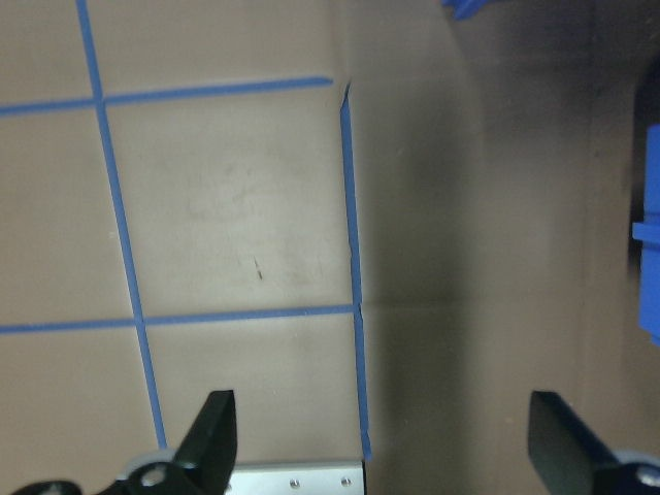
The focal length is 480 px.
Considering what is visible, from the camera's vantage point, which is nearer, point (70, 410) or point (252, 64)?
point (252, 64)

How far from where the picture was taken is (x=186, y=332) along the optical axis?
516 millimetres

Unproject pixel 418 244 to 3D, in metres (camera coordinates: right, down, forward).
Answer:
(0.085, -0.003, 0.483)

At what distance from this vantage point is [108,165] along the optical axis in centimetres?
47.2

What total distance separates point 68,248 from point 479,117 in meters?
0.43

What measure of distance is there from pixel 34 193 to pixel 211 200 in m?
0.18

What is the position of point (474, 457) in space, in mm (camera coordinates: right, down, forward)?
(160, 239, 543)

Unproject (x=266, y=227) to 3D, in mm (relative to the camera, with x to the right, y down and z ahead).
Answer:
(-69, -21, 483)

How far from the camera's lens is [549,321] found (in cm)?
49.8

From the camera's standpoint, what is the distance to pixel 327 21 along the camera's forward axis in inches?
16.99

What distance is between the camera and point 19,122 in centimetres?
46.4

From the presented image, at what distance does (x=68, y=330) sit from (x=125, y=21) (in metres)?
0.33

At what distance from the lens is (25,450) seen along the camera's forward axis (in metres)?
0.56

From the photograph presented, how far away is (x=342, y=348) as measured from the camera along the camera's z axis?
1.689 ft

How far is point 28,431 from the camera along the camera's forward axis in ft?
1.82

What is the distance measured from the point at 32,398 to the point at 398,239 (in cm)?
45.2

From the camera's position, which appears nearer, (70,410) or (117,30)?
(117,30)

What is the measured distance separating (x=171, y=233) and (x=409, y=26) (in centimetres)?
30.4

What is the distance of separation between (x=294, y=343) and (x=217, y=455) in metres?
0.40

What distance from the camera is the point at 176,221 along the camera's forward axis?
0.48 metres
